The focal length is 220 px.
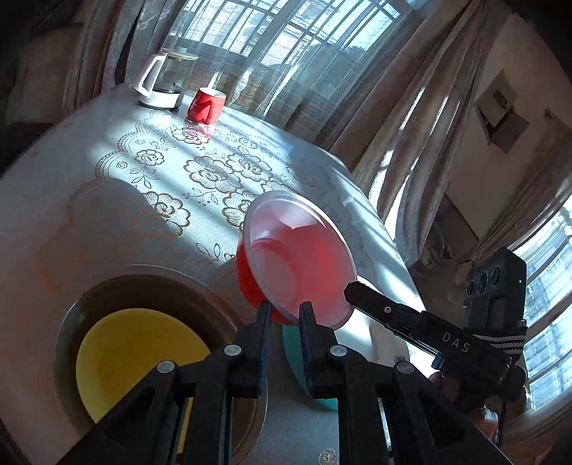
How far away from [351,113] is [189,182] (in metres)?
0.953

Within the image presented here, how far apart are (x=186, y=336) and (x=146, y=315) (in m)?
0.037

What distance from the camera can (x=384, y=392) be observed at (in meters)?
0.063

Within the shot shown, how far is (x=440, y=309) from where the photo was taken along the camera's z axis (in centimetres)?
168.3

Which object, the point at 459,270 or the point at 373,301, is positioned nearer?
the point at 373,301

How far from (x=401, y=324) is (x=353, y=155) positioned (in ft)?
3.530

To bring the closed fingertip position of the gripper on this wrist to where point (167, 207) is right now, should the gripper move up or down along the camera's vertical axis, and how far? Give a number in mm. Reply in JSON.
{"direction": "up", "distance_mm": 94}

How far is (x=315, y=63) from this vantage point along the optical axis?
0.768 metres

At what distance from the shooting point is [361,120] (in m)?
0.884

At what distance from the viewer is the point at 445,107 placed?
0.709 meters

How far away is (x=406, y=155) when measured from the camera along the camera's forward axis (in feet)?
2.896

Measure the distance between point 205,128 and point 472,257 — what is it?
2204 mm

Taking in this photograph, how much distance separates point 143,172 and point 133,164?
30mm

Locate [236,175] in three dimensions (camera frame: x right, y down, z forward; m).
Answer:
(-0.095, -0.148, 0.409)

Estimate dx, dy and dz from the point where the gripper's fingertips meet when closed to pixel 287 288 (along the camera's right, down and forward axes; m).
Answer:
(0.003, -0.002, 0.056)

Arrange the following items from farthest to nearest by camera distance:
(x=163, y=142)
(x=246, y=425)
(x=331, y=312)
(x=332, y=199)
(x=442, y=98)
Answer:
(x=442, y=98)
(x=332, y=199)
(x=163, y=142)
(x=331, y=312)
(x=246, y=425)

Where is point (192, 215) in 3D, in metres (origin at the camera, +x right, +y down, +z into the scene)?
(-0.130, -0.049, 0.289)

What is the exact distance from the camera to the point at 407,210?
3.950 ft

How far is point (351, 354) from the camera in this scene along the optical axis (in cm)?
7.6

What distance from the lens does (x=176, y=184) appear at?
0.308m

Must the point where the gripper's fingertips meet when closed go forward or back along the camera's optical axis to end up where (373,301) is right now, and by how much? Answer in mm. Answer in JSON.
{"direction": "forward", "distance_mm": 25}

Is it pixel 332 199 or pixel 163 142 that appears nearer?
pixel 163 142

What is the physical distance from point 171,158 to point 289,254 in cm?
30.4

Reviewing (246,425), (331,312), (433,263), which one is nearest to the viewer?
(246,425)

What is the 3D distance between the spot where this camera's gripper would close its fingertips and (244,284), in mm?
29

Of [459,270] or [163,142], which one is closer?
[163,142]

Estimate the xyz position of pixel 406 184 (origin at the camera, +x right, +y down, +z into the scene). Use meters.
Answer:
(0.685, -0.365, 1.055)
